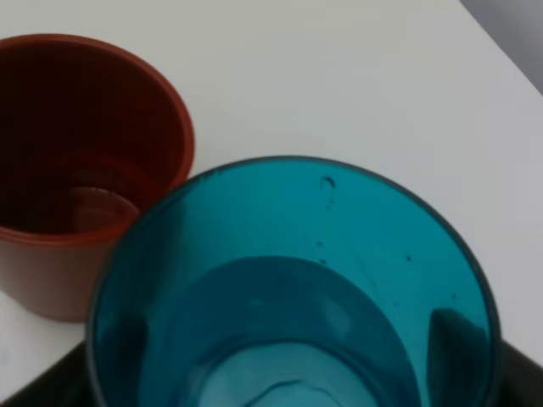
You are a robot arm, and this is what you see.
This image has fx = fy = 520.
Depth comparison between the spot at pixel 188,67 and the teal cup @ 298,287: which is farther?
The spot at pixel 188,67
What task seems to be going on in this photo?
The gripper seems to be picking up or moving a teal cup next to a red one.
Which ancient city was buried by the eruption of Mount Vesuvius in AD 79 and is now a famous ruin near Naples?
The city was Pompeii.
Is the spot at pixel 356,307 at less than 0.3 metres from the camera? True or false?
True
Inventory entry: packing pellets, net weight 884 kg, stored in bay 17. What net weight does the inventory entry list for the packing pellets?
884 kg
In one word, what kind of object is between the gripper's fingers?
Cup
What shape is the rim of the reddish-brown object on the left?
Its rim is round.
